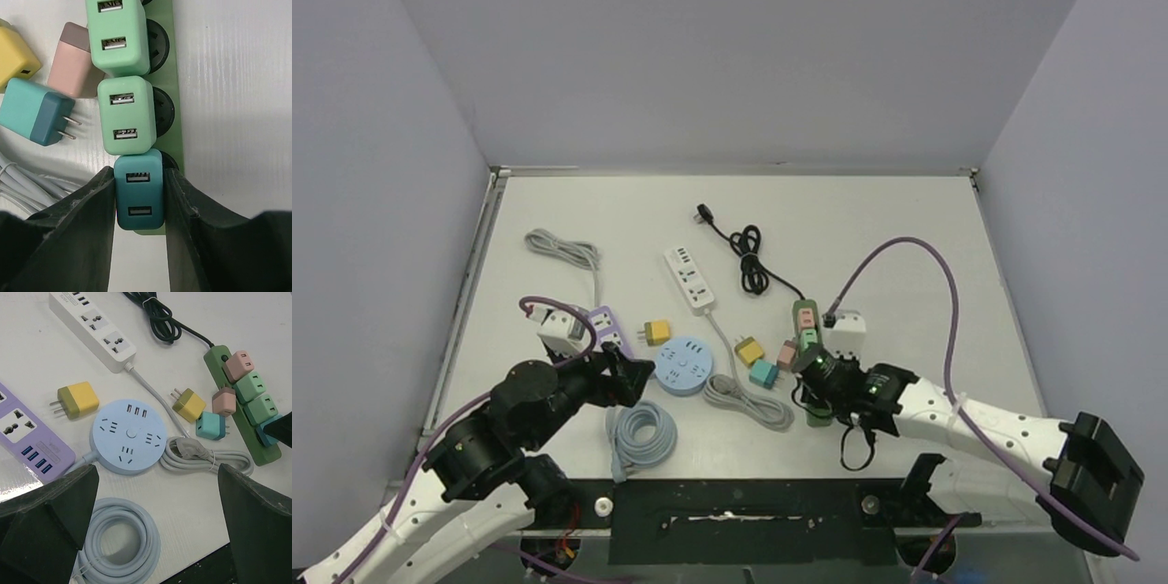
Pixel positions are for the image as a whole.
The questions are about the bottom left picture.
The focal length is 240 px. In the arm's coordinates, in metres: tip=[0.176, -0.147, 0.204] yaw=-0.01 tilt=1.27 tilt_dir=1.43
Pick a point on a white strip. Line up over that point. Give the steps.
White strip: pixel (93, 328)
Spot straight below the gripper: (109, 496)
Error right in the picture ~ -0.048 m
Error up in the picture ~ 0.254 m
Picture right, in the arm's axes = (cos(yaw), sin(yaw)) = (cos(-0.01), sin(-0.01)) = (1.000, -0.010)
Picture up, in the arm's axes = (-sin(yaw), cos(yaw)) = (0.010, 1.000)
Move = error right * picture right + error up * picture up = -0.048 * (1.000, -0.010) + 0.254 * (0.010, 1.000) = (-0.045, 0.254) m
Goal = tip + move = (0.176, -0.147) + (-0.045, 0.254) = (0.131, 0.107) m
Length of the move = sqrt((-0.045)**2 + 0.254**2) = 0.258 m
Lined up to begin with (within 0.02 m)? 0.258 >= 0.02, so no
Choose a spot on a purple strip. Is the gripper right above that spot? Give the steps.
Purple strip: pixel (10, 423)
Spot straight below the gripper: (109, 496)
Error right in the picture ~ -0.123 m
Error up in the picture ~ 0.078 m
Picture right, in the arm's axes = (cos(yaw), sin(yaw)) = (cos(-0.01), sin(-0.01)) = (1.000, -0.010)
Picture up, in the arm's axes = (-sin(yaw), cos(yaw)) = (0.010, 1.000)
Move = error right * picture right + error up * picture up = -0.123 * (1.000, -0.010) + 0.078 * (0.010, 1.000) = (-0.122, 0.079) m
Goal = tip + move = (0.176, -0.147) + (-0.122, 0.079) = (0.054, -0.068) m
Length of the move = sqrt((-0.122)**2 + 0.079**2) = 0.145 m
Lined up (within 0.02 m)? 0.145 >= 0.02, so no
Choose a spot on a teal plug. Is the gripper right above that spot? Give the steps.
Teal plug: pixel (264, 435)
Spot straight below the gripper: (109, 496)
Error right in the picture ~ 0.256 m
Error up in the picture ~ 0.118 m
Picture right, in the arm's axes = (cos(yaw), sin(yaw)) = (cos(-0.01), sin(-0.01)) = (1.000, -0.010)
Picture up, in the arm's axes = (-sin(yaw), cos(yaw)) = (0.010, 1.000)
Move = error right * picture right + error up * picture up = 0.256 * (1.000, -0.010) + 0.118 * (0.010, 1.000) = (0.257, 0.115) m
Goal = tip + move = (0.176, -0.147) + (0.257, 0.115) = (0.433, -0.032) m
Length of the move = sqrt(0.257**2 + 0.115**2) = 0.282 m
Lined up (within 0.02 m)? 0.282 >= 0.02, so no
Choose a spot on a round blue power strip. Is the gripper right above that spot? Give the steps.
Round blue power strip: pixel (130, 435)
Spot straight below the gripper: (109, 496)
Error right in the picture ~ 0.021 m
Error up in the picture ~ 0.085 m
Picture right, in the arm's axes = (cos(yaw), sin(yaw)) = (cos(-0.01), sin(-0.01)) = (1.000, -0.010)
Picture up, in the arm's axes = (-sin(yaw), cos(yaw)) = (0.010, 1.000)
Move = error right * picture right + error up * picture up = 0.021 * (1.000, -0.010) + 0.085 * (0.010, 1.000) = (0.022, 0.085) m
Goal = tip + move = (0.176, -0.147) + (0.022, 0.085) = (0.198, -0.062) m
Length of the move = sqrt(0.022**2 + 0.085**2) = 0.088 m
Lined up (within 0.02 m)? 0.088 >= 0.02, so no
